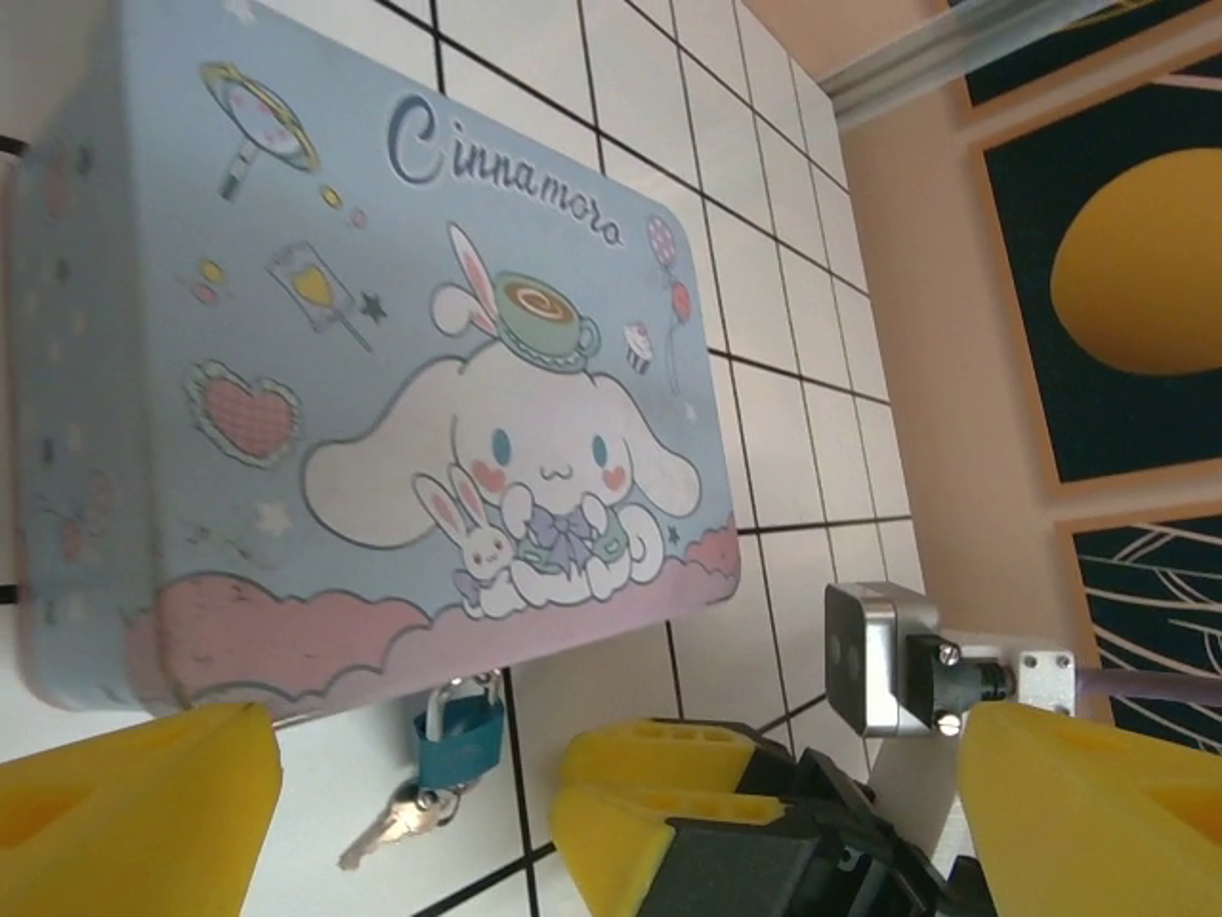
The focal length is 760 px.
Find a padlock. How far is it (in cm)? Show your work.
Position in the image: (461, 730)
Edge pixels: (417, 736), (503, 730)
Size in pixels = sqrt((503 - 417)^2 + (736 - 730)^2) = 86 px
Physical size: about 2.4 cm
Depth = focal length * physical size / size in pixels = 760 * 2.4 / 86 = 21.2 cm
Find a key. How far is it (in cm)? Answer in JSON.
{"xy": [413, 810], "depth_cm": 21.5}
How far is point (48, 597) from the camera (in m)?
0.141
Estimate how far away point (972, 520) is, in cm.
66.5
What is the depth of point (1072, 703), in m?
0.201
